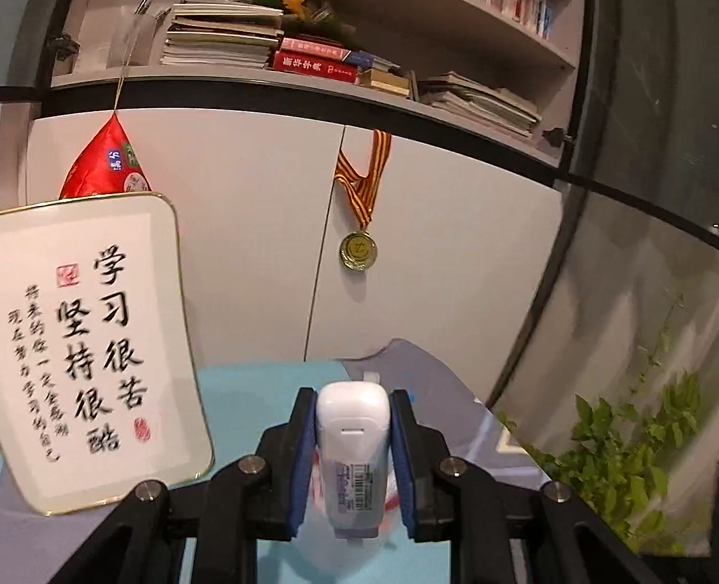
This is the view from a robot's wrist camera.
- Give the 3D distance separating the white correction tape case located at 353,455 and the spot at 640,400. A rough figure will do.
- distance from the white correction tape case located at 353,455 to the spot at 640,400 is roughly 0.74 m
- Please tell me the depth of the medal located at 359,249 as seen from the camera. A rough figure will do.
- The distance from the camera to the medal located at 359,249 is 0.56 m.
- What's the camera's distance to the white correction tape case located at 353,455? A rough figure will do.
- The camera sees the white correction tape case located at 353,455 at a depth of 0.11 m.
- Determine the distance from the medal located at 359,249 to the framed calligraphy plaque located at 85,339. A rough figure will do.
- The straight-line distance between the medal located at 359,249 and the framed calligraphy plaque located at 85,339 is 0.43 m.
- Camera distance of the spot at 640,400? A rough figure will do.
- Seen from the camera, the spot at 640,400 lies at a depth of 0.52 m.
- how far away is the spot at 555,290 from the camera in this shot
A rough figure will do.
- The distance from the camera to the spot at 555,290 is 0.80 m.
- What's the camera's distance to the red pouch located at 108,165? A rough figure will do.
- Seen from the camera, the red pouch located at 108,165 lies at a depth of 0.32 m.
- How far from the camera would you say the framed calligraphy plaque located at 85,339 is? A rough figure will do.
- In camera coordinates, the framed calligraphy plaque located at 85,339 has a depth of 0.19 m.
